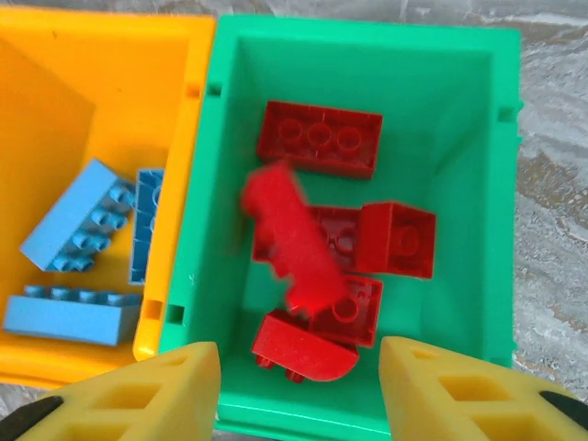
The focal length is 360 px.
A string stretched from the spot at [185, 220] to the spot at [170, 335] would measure 42 millimetres.
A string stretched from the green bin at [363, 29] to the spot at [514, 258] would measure 145 millimetres.
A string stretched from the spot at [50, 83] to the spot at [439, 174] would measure 217 millimetres.
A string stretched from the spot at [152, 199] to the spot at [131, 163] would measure 45 millimetres.
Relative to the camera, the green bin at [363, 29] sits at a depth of 141 millimetres.
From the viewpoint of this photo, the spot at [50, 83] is 198 millimetres away.
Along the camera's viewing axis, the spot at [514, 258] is 195 millimetres out.
